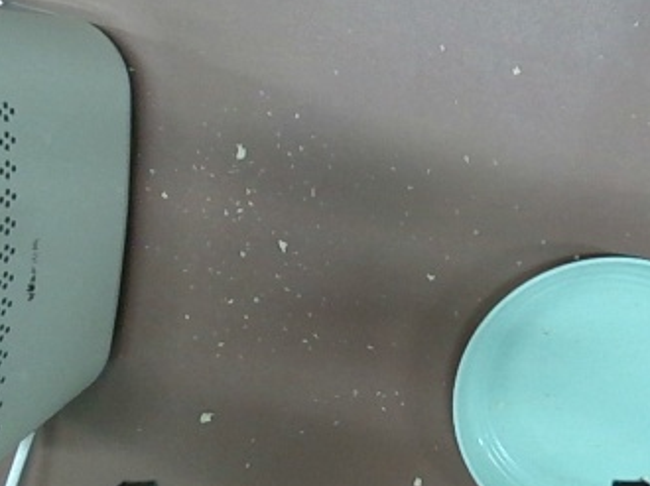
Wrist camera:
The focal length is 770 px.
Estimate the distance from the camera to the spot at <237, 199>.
It's 50.7 cm away.

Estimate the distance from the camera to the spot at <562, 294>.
It's 47.5 cm away.

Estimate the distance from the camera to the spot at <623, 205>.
It's 46.2 cm away.

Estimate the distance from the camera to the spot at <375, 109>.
It's 47.7 cm away.

